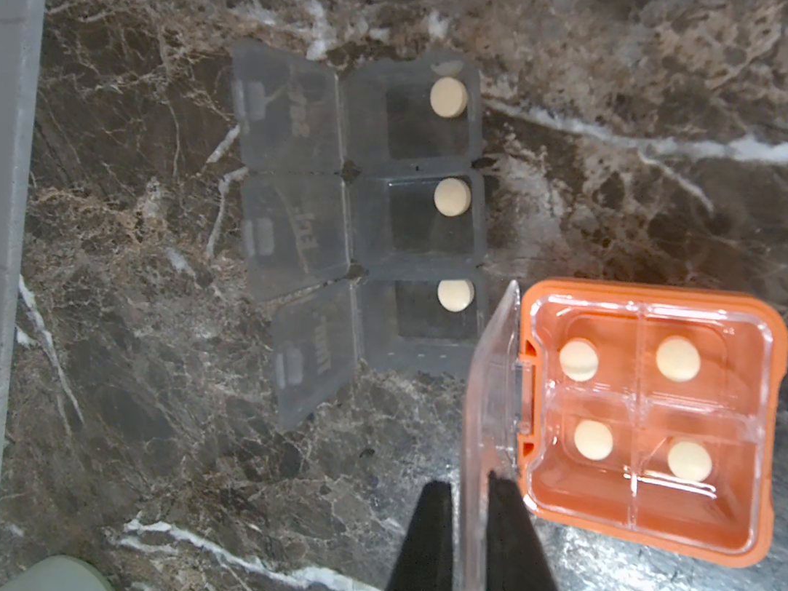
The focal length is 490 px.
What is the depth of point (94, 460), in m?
0.218
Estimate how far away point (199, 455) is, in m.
0.201
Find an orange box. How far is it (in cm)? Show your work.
Pixel: (636, 485)
Edge pixels: (636, 540), (658, 286)
Apparent size = sqrt((658 - 636)^2 + (540 - 286)^2) = 255 px
Real size ≈ 6.4 cm
Distance = focal length * real size / apparent size = 490 * 6.4 / 255 = 12.3 cm
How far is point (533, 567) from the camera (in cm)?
7.2
